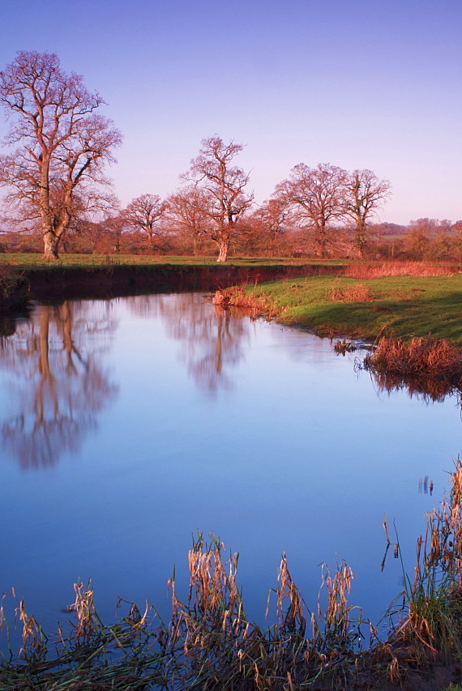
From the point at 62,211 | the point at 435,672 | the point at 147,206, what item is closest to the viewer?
the point at 435,672

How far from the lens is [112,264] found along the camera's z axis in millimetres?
33340

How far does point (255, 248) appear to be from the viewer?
5735cm

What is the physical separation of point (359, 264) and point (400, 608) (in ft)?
113

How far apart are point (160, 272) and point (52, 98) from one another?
39.4 feet

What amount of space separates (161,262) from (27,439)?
1257 inches

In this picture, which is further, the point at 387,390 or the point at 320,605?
the point at 387,390

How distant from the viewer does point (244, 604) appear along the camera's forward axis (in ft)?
12.5

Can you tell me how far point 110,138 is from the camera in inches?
1421

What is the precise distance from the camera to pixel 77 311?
71.8 feet

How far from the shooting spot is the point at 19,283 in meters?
21.7

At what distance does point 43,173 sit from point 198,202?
41.3ft

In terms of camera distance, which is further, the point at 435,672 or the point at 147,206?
the point at 147,206

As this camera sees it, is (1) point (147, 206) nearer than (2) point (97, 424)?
No

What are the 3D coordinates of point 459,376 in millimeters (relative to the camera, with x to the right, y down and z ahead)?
(3897, 522, 10026)

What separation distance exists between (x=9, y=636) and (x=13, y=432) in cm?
461

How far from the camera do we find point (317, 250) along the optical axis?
185 ft

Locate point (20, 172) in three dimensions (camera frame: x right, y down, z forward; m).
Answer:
(-11.87, -9.80, 33.44)

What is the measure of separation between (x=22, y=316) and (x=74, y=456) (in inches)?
533

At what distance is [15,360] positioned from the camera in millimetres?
12543

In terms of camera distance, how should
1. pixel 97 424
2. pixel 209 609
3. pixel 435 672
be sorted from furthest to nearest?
1. pixel 97 424
2. pixel 209 609
3. pixel 435 672

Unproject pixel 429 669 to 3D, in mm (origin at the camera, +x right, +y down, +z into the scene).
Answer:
(1015, 1653, 2992)

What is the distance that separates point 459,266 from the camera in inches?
1430
